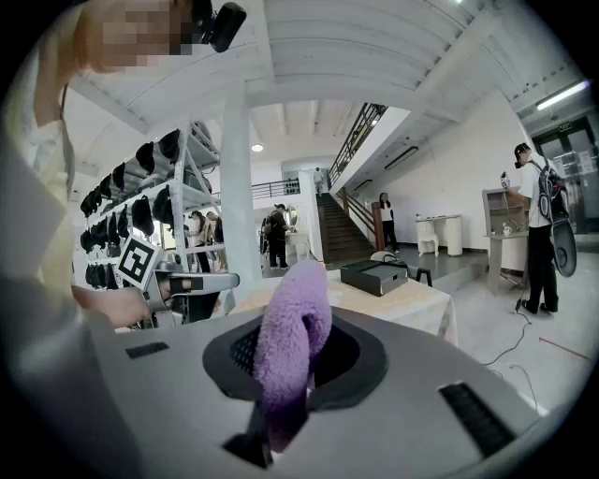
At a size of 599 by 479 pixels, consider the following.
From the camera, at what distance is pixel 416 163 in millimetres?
2621

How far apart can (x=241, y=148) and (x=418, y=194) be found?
12.544ft

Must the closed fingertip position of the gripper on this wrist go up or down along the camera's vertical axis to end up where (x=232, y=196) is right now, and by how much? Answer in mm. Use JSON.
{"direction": "up", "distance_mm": 377}

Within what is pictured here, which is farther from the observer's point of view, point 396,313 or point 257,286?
point 257,286

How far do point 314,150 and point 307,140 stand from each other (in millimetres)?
574

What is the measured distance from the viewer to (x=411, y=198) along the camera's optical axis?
306.6 cm

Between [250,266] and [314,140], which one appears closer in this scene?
[250,266]

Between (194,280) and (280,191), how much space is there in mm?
6810

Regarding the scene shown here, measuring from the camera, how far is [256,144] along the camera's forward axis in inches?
217.45

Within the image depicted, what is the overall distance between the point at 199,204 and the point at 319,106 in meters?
5.890

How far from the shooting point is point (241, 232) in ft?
3.594

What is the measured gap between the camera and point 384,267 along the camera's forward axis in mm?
628

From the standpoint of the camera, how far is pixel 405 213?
3.366 m

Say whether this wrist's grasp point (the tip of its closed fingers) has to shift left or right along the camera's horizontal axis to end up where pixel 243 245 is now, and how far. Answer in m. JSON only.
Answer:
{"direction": "left", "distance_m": 0.446}

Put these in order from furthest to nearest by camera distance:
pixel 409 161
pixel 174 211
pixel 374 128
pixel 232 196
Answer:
1. pixel 409 161
2. pixel 374 128
3. pixel 232 196
4. pixel 174 211

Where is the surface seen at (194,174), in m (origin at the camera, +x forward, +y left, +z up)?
(0.875, 0.798, 0.464)

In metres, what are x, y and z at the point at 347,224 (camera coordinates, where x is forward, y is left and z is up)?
(4.315, -1.501, 0.371)

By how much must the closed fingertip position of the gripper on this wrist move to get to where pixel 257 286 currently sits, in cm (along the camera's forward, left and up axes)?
(66.5, 23.5, -24.1)

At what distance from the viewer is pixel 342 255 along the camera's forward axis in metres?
3.292

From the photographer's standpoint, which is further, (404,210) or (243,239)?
(404,210)

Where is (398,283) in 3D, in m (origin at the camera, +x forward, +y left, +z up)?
(0.510, -0.413, -0.199)

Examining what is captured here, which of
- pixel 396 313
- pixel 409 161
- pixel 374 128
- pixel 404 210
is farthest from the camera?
pixel 404 210

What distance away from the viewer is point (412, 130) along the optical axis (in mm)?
2000

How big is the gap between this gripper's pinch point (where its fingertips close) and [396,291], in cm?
57.0

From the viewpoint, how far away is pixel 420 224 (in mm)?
2492

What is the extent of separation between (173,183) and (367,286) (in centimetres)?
113.8

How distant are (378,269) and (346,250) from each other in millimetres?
2970
